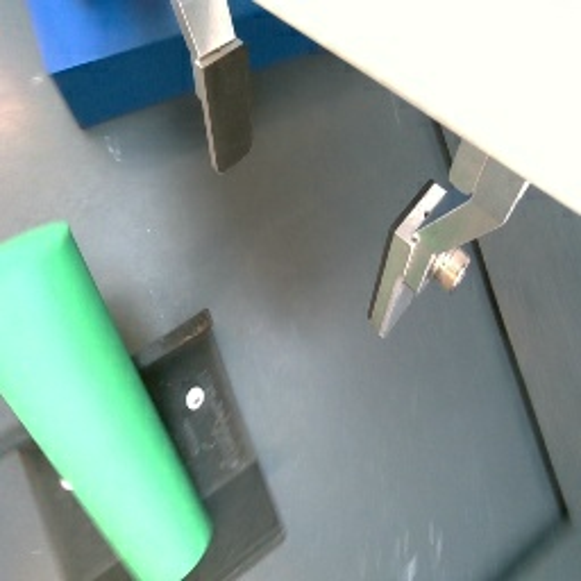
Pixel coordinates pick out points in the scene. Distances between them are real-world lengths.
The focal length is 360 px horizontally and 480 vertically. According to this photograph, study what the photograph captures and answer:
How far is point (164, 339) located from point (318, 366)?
0.12 m

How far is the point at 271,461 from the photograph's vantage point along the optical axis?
0.24 meters

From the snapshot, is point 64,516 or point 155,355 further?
point 64,516

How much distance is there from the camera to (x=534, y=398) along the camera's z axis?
0.28 meters

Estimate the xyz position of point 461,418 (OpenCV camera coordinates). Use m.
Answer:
(0.137, 0.074, 0.270)

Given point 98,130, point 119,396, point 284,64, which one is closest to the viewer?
point 119,396

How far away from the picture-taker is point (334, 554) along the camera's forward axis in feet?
0.79

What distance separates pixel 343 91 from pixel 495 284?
16.4cm

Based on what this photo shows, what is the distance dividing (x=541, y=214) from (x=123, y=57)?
11.17 inches

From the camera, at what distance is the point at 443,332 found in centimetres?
27.3

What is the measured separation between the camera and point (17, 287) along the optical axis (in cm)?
10.9

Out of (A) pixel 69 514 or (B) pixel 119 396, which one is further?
(A) pixel 69 514

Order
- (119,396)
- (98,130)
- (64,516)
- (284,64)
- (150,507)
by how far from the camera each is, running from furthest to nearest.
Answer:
(284,64), (98,130), (64,516), (150,507), (119,396)

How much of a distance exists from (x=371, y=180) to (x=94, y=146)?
193 mm

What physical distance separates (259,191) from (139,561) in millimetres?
179

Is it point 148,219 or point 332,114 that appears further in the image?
point 332,114

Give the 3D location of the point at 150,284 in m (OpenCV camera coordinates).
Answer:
(-0.086, -0.003, 0.228)

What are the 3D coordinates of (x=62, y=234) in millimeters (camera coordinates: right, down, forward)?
(-76, -14, 120)

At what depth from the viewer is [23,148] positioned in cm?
21.7

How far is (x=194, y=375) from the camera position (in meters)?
0.22

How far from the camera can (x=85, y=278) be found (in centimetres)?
12.8

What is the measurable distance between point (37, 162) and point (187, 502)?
180 millimetres

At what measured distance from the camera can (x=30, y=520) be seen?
0.667 ft
